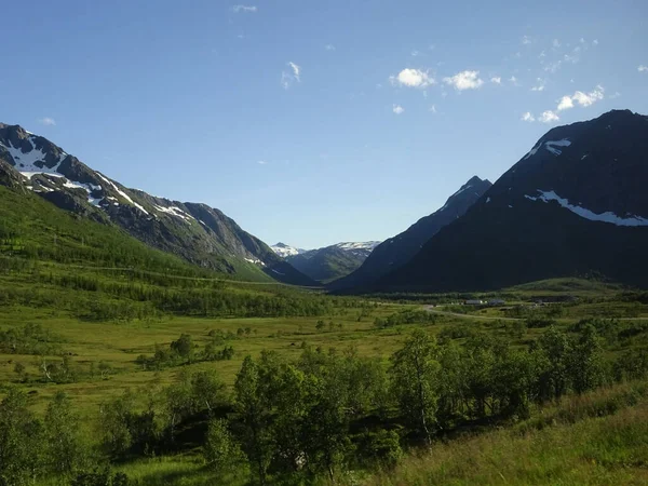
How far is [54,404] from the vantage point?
57.3 metres

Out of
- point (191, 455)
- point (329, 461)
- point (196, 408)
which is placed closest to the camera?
point (329, 461)

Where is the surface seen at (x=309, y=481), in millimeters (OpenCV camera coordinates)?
(-1438, 23486, 43062)

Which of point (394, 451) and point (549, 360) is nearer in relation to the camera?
point (394, 451)

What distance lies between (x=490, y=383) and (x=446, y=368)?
7539 millimetres

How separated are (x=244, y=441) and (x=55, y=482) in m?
20.5

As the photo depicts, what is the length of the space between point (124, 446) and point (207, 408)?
504 inches

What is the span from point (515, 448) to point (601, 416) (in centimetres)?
841

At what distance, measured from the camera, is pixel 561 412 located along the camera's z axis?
24.0 m

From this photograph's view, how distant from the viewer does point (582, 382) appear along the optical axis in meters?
55.2

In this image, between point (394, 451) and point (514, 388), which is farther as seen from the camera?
point (514, 388)

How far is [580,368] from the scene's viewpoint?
55906 mm

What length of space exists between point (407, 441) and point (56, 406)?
4338 centimetres

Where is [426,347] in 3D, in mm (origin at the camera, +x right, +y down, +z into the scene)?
(10935, 11166, 46781)

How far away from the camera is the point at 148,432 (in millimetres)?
61781

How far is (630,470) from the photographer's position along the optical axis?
1229 centimetres

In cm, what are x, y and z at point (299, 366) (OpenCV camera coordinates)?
(-428, 2179, 7694)

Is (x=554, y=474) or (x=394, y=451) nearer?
(x=554, y=474)

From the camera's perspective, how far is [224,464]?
46031mm

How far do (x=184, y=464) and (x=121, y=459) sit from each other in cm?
1068

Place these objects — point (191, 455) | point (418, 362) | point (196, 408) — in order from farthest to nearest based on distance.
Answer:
point (196, 408), point (191, 455), point (418, 362)

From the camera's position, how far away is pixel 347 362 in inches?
2734

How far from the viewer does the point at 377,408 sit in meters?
64.6
